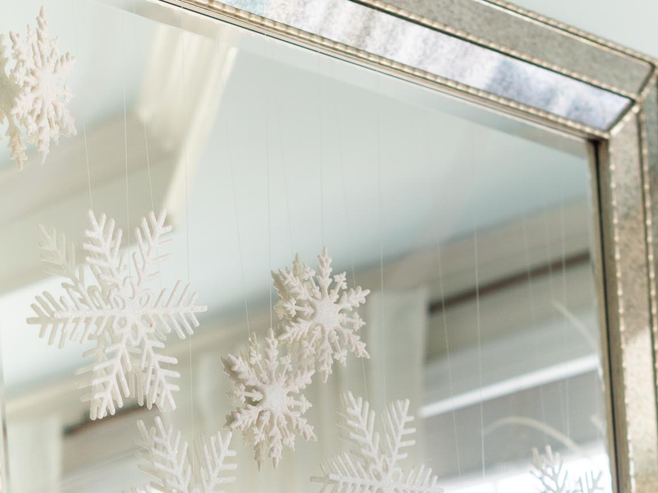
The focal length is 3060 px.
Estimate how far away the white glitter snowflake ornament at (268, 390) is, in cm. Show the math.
Opposite edges: (224, 357), (293, 449)
True size ≈ 6.9 cm
Size in the image = √((293 − 224)² + (449 − 357)²) = 115 px
Depth = focal length × true size ÷ size in the image = 3060 × 6.9 ÷ 115 = 183.6 cm
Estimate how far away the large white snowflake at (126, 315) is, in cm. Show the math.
Opposite edges: (91, 212), (92, 421)
True size ≈ 12.2 cm
Size in the image = √((92 − 91)² + (421 − 212)²) = 209 px
Depth = focal length × true size ÷ size in the image = 3060 × 12.2 ÷ 209 = 178.6 cm
